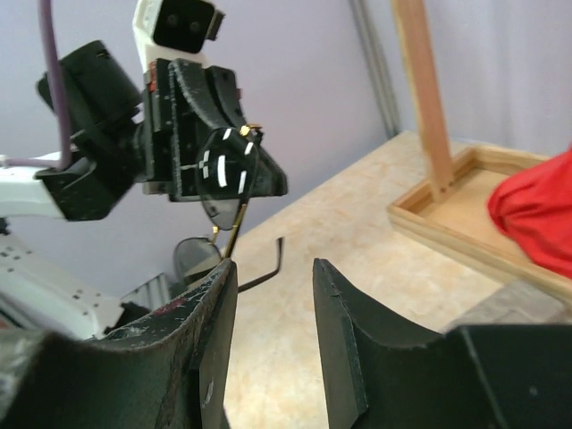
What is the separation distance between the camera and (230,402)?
514mm

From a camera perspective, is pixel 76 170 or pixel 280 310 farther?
pixel 280 310

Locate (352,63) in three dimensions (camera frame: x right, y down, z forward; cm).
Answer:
(16.8, -38.6, 87.6)

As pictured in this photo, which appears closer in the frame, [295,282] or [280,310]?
[280,310]

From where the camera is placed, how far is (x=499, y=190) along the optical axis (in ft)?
1.769

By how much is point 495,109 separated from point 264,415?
690mm

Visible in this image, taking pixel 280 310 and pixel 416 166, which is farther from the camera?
pixel 416 166

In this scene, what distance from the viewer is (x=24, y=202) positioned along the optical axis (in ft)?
1.184

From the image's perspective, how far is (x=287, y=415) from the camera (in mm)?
465

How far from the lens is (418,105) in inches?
21.98

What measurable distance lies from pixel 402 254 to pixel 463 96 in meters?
0.387

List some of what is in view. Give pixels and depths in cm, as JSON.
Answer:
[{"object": "sunglasses", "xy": [228, 170], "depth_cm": 22.4}]

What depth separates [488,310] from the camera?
42.9cm

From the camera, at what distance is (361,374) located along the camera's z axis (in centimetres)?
6.5

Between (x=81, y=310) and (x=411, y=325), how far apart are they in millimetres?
527

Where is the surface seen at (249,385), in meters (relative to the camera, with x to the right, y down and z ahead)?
(-0.054, 0.253, 0.524)

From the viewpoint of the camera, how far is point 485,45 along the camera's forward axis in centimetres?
62.9

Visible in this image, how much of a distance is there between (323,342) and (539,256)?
18.69 inches
